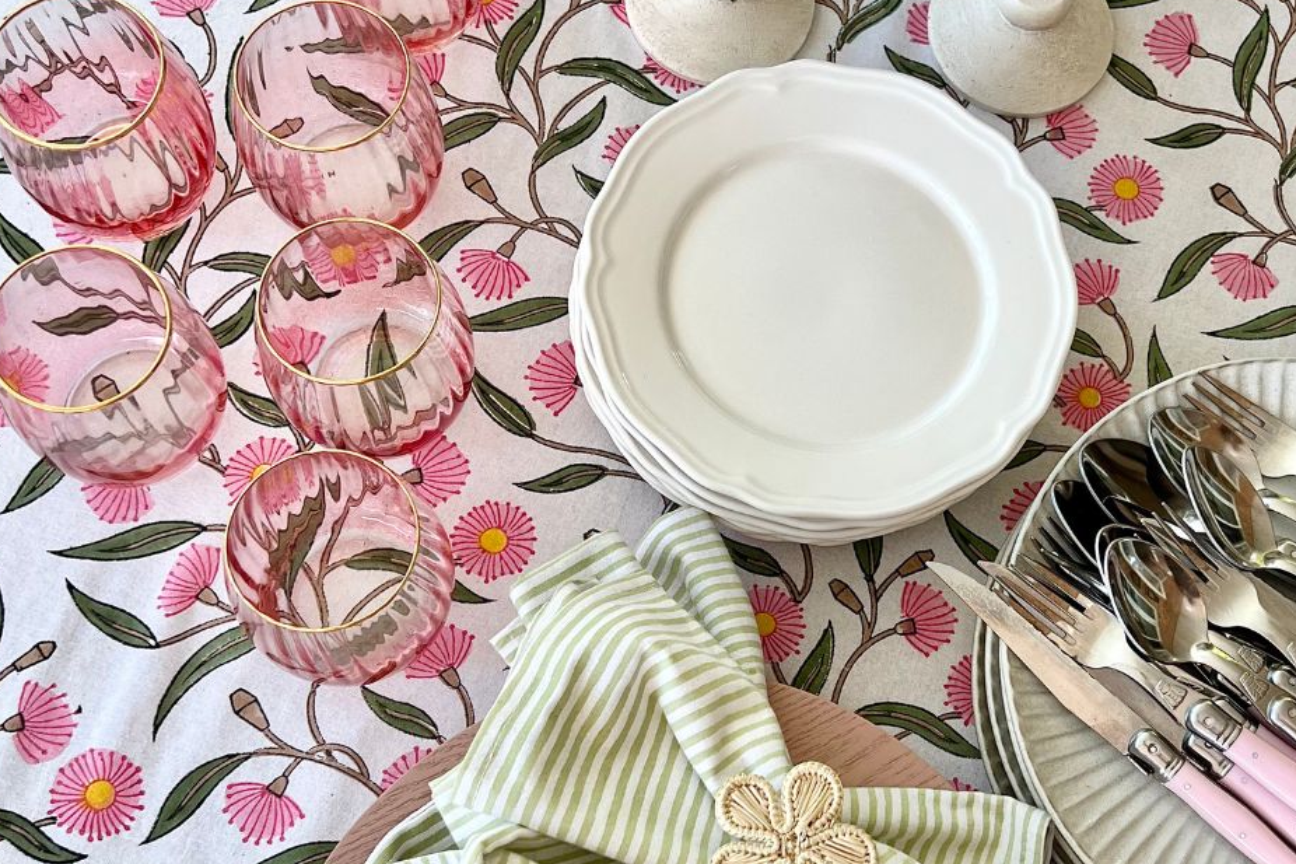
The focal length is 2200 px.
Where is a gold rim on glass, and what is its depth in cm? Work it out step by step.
Pixel: (375, 607)
Edge pixels: (228, 586), (417, 502)
Span in the image = √((417 - 228)² + (586 - 502)²) = 207 px
Physical span ≈ 8.0 cm
Distance = focal length · physical span / span in the image = 2200 · 8.0 / 207 = 85.0 cm
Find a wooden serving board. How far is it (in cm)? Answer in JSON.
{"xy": [855, 770], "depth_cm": 88.1}
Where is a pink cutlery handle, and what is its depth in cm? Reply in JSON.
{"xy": [1260, 842], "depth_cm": 86.9}
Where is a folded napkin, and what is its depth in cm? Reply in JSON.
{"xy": [770, 835], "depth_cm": 80.9}
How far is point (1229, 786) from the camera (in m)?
0.882
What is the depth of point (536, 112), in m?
1.006
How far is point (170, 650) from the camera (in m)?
0.923
